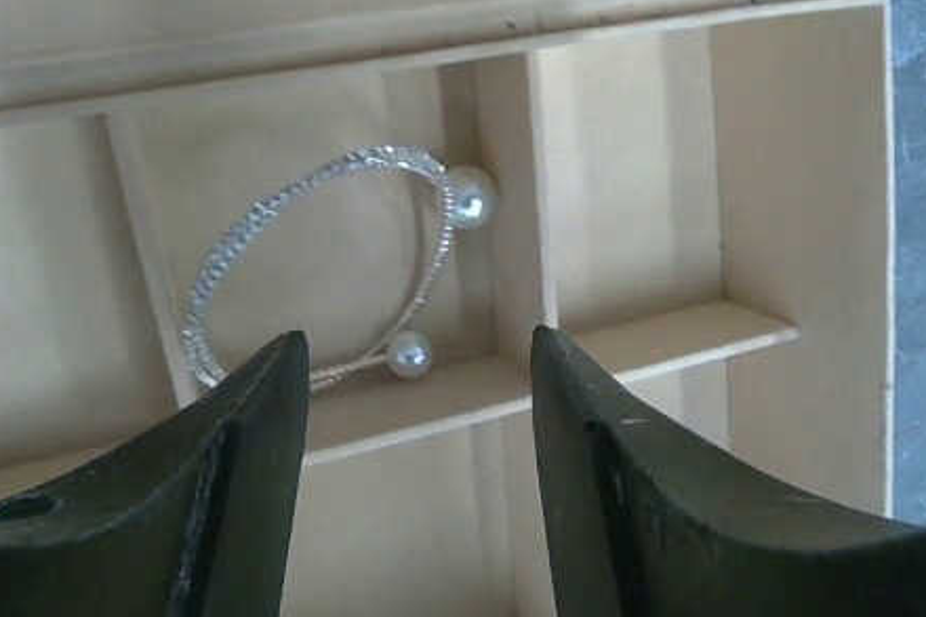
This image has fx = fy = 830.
- TCP approach offset of the pearl at 472,184: 5.8 centimeters
- the pearl at 472,184 left-right relation to gripper: right
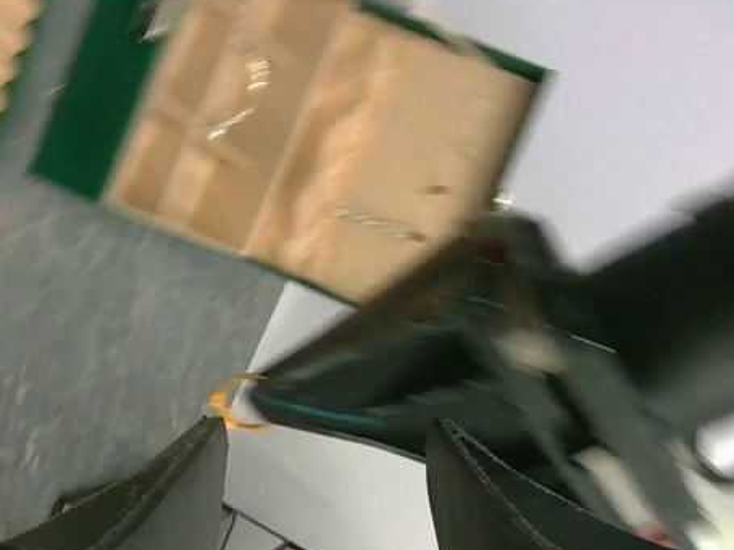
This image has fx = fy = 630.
- TCP approach offset of the jewelry box at 255,110: 39.0 centimeters
- the jewelry box at 255,110 left-right relation to gripper: left
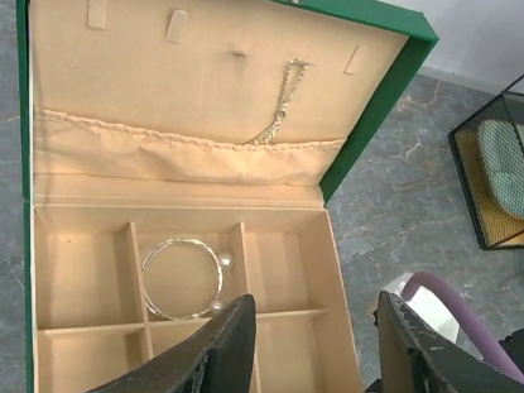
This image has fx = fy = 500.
- TCP approach offset of the jewelry box at 205,91: 19.3 centimeters
- the jewelry box at 205,91 left-right relation to gripper: left
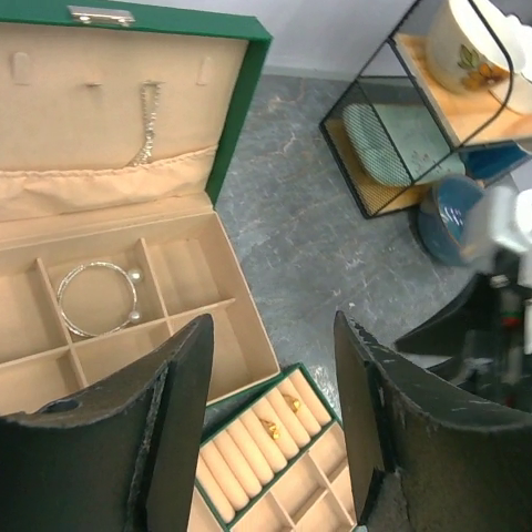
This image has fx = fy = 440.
- TCP approach offset of the jewelry box at 79,128: 18.4 centimeters
- the jewelry box at 79,128 left-right relation to gripper: left
